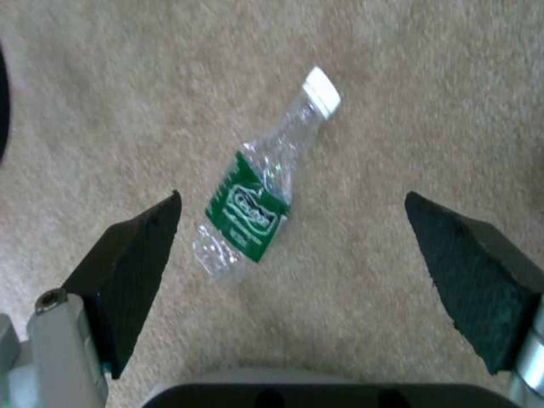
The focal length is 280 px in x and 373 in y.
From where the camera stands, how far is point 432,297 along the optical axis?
24.7 cm

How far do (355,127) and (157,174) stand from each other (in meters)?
0.234

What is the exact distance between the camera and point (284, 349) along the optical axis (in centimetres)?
29.5

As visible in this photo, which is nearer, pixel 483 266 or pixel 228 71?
pixel 483 266

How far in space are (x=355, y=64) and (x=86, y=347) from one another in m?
0.257

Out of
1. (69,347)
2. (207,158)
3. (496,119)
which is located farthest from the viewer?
(207,158)

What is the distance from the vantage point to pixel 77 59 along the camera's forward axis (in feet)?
1.209

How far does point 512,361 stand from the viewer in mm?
74

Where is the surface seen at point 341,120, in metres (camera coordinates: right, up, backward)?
(0.066, 0.060, -0.263)

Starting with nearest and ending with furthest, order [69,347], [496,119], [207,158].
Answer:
1. [69,347]
2. [496,119]
3. [207,158]

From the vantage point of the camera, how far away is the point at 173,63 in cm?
32.0

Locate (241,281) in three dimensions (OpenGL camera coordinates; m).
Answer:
(-0.035, -0.065, -0.307)

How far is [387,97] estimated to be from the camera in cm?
24.8

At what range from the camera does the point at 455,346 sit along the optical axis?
243mm

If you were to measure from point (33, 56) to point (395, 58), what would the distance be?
0.482m

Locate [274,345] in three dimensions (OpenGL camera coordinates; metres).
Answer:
(0.002, -0.116, -0.299)

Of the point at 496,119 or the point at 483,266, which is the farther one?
the point at 496,119

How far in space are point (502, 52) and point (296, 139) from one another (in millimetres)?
177

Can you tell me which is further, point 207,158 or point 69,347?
point 207,158

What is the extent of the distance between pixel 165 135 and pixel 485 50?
0.323 meters

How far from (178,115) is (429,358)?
32.3 cm

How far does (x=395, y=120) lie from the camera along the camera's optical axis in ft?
0.812

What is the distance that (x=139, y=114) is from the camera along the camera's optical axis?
1.118 ft
